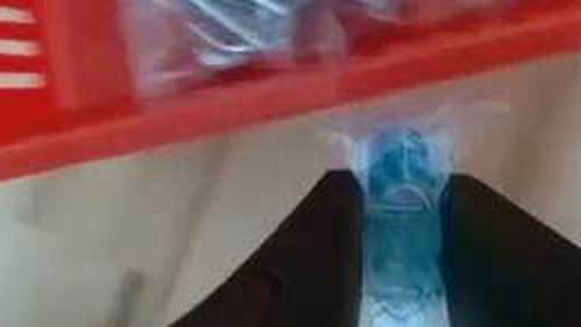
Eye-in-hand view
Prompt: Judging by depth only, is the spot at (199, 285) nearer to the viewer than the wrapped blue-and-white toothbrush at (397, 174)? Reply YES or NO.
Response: NO.

